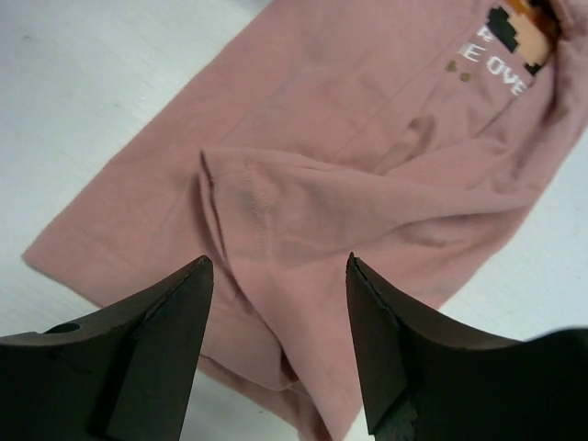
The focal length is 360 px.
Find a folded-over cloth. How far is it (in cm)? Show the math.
Position in the image: (367, 138)
Endpoints: (216, 56), (474, 271)
Apparent size = √((474 − 216)² + (271 − 56)²) = 336 px
Actual size ≈ 21.9 cm
Distance = focal length × actual size / apparent size = 360 × 21.9 / 336 = 23.5 cm
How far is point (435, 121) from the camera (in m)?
0.249
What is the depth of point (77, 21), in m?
0.199
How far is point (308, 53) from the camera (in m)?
0.234
